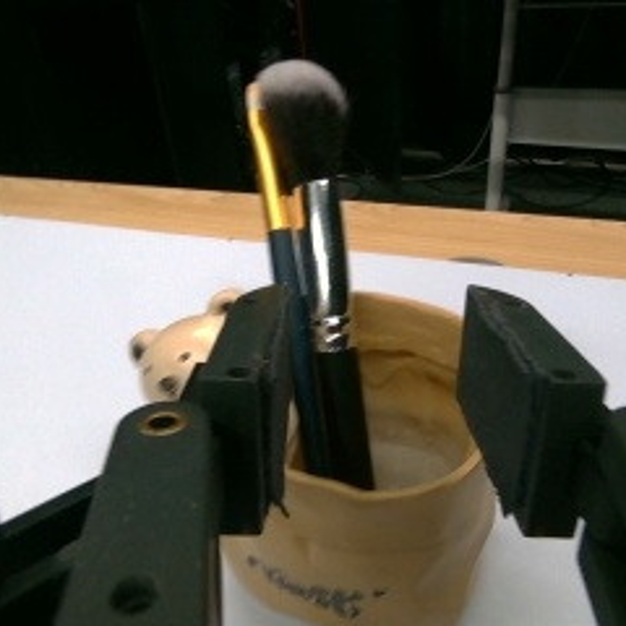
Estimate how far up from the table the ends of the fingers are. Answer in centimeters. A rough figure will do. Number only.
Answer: 10
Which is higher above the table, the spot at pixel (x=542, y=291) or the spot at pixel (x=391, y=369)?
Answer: spot at pixel (x=391, y=369)
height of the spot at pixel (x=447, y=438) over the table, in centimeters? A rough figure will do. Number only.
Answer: 3
